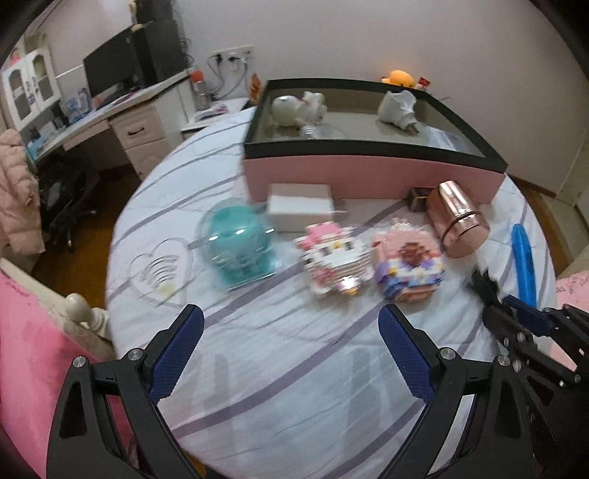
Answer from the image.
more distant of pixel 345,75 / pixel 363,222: pixel 345,75
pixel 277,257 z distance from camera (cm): 16.7
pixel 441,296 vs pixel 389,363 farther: pixel 441,296
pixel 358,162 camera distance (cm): 17.1
